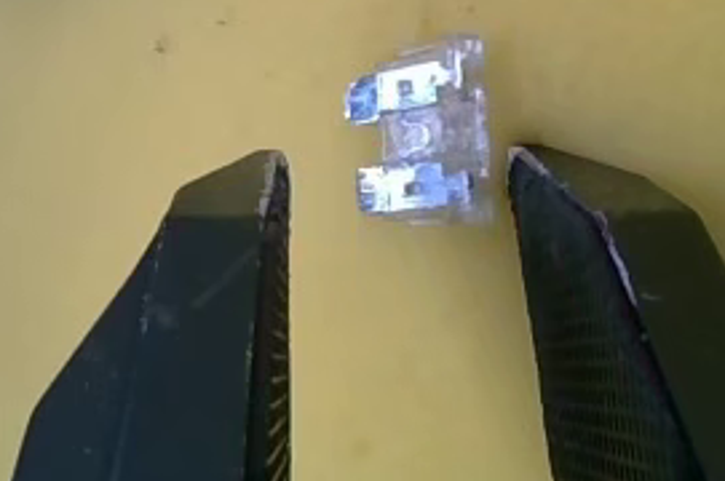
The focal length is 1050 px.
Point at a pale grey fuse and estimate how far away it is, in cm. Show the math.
Position in the image: (421, 132)
Edges: (412, 51), (426, 216)
Span in pixels = √((426 - 412)² + (216 - 51)²) = 166 px
True span ≈ 1.7 cm
Depth = focal length × true span / span in pixels = 1050 × 1.7 / 166 = 10.8 cm
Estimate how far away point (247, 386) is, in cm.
6.5
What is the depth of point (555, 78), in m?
0.10
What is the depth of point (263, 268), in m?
0.07
